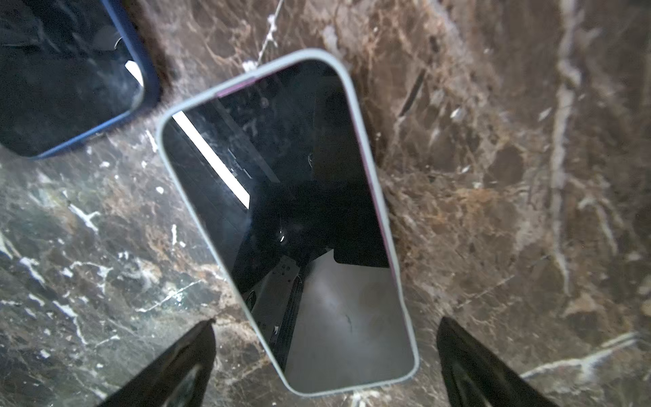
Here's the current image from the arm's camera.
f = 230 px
**Question:** How far must the arm move sideways so the gripper is aligned with the pale grey-blue phone case at (285, 218) (millimeters)? Roughly is fine. Digits only. Positive means right.
**Answer:** -16

**Question:** fingertips—the navy case at (63, 77) distance (millimeters)? Roughly is fine. Digits only.
**Answer:** 130

**Question:** Work out whether, in its camera frame, the gripper shifts up or down to point straight at the pale grey-blue phone case at (285, 218).
**Answer:** up

